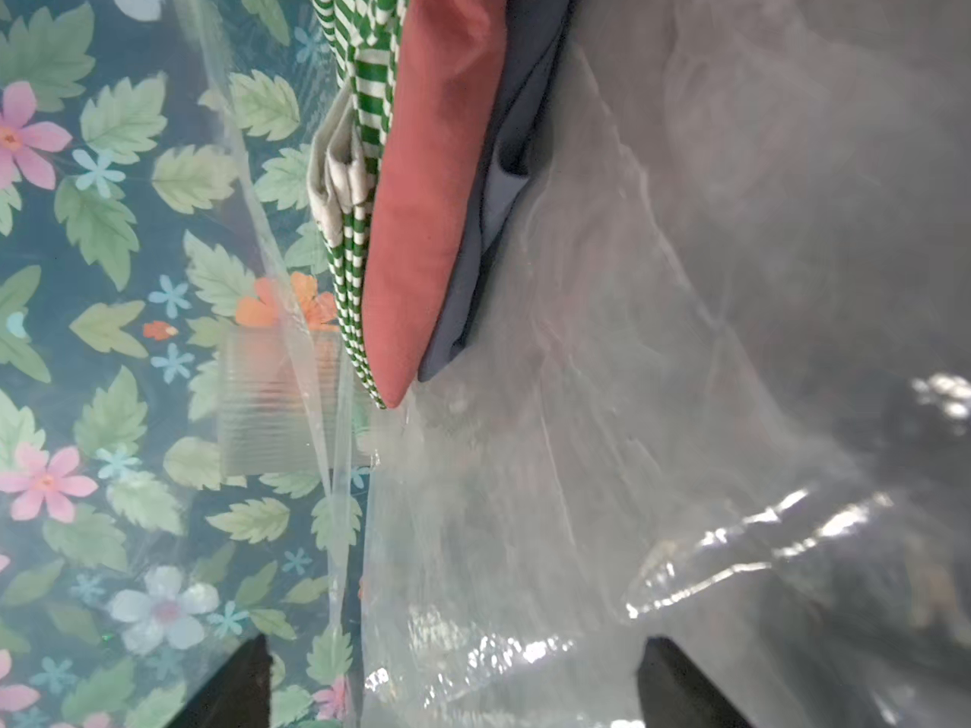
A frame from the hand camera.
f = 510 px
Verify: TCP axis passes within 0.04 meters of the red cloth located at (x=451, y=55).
nope
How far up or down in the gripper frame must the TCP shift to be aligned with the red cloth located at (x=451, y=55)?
up: 0.098 meters
